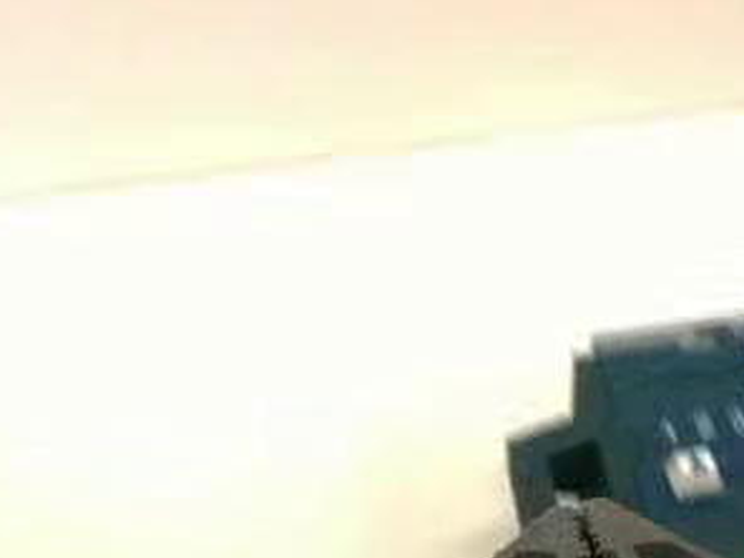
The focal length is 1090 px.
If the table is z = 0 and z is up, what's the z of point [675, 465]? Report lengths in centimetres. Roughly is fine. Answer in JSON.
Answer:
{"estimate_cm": 10}
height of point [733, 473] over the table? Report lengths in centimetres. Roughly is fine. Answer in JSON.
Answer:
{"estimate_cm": 9}
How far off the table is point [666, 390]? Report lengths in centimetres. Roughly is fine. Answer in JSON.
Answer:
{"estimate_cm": 9}
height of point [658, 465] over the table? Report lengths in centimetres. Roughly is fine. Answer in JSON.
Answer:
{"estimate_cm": 9}
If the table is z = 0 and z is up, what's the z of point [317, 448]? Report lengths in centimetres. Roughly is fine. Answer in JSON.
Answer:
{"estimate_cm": 0}
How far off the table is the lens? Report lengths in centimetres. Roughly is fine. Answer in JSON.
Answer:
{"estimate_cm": 44}
